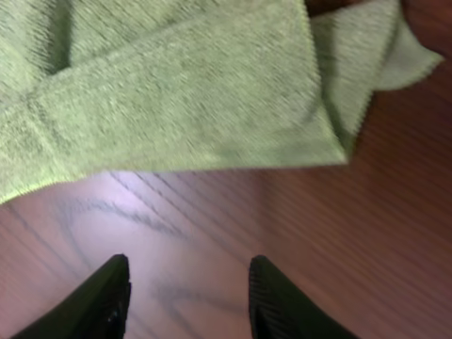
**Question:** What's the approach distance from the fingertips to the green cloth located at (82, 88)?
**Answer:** 9.0 centimeters

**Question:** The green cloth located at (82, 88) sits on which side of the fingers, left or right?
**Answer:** left

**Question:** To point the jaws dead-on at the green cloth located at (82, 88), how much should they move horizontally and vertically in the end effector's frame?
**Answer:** left 5.5 centimeters and up 4.3 centimeters

